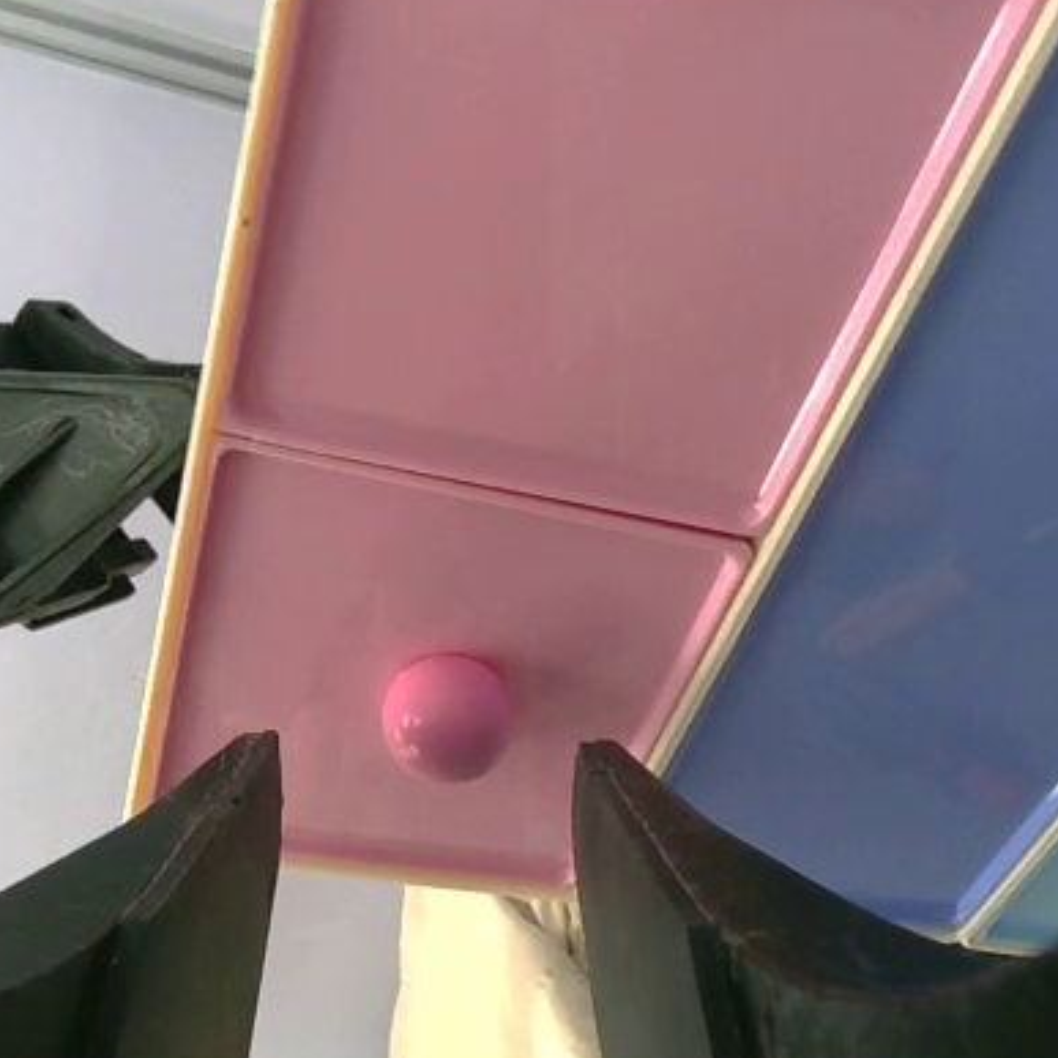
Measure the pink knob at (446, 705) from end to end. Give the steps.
Physical size: about 1.8 cm
Edge pixels: (446, 654), (446, 780)
Apparent size = 780 - 654 = 126 px
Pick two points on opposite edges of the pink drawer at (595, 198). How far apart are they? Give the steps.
Physical size: about 7.7 cm
Edge pixels: (251, 143), (907, 248)
Apparent size = sqrt((907 - 251)^2 + (248 - 143)^2) = 664 px
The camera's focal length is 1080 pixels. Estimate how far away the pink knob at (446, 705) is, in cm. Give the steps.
Distance = focal length * physical size / apparent size = 1080 * 1.8 / 126 = 15.4 cm
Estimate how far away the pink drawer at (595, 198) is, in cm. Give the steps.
Distance = focal length * physical size / apparent size = 1080 * 7.7 / 664 = 12.5 cm
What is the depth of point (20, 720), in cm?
76.5
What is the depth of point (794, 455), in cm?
14.2
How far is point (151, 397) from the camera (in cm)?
25.4
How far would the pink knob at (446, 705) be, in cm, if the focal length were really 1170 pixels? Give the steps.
Distance = focal length * physical size / apparent size = 1170 * 1.8 / 126 = 16.7 cm
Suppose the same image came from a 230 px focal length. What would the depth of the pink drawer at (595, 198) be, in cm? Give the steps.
Distance = focal length * physical size / apparent size = 230 * 7.7 / 664 = 2.7 cm
